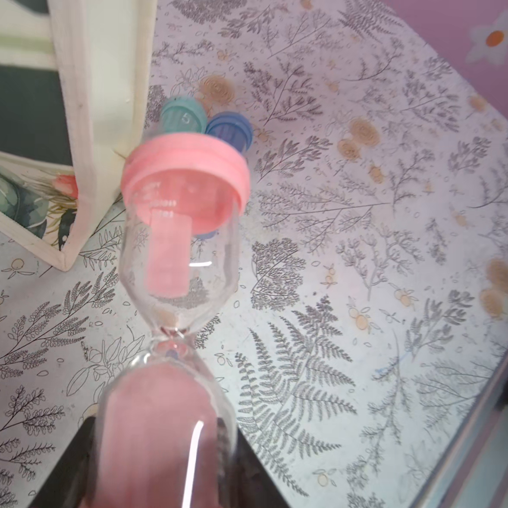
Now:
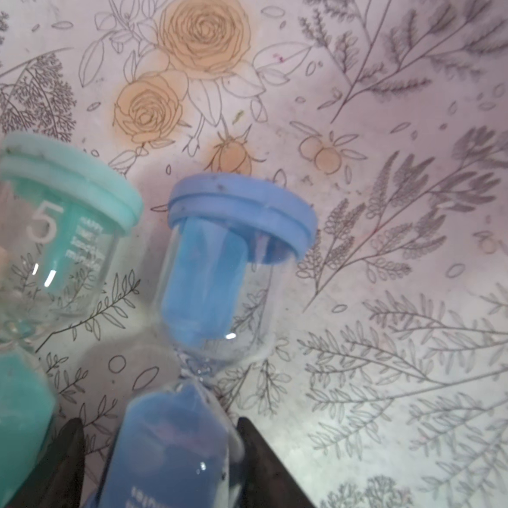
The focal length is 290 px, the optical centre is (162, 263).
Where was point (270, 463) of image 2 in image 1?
on the gripper
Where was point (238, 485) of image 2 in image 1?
on the gripper
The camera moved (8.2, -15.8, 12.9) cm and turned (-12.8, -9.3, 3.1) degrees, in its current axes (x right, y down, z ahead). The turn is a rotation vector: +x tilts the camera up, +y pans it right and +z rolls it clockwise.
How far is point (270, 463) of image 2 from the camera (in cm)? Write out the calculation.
Same point in image 1: it moves with the camera, so can't triangulate
Depth ≈ 7.2 cm
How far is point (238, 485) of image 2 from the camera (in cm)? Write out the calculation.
Same point in image 1: it moves with the camera, so can't triangulate
Depth ≈ 8.1 cm
